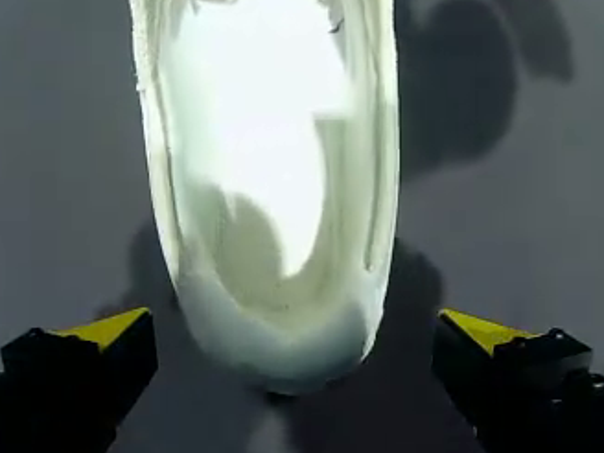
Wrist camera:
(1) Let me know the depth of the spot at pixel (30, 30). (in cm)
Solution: The distance between the lens and the spot at pixel (30, 30) is 17.7cm.
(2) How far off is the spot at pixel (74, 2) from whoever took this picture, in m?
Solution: The estimated depth of the spot at pixel (74, 2) from the camera is 0.179m.
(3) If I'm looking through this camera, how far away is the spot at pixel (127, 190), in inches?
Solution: Measured from the camera, the spot at pixel (127, 190) is 7.4in away.
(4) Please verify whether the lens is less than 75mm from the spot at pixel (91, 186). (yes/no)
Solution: No.
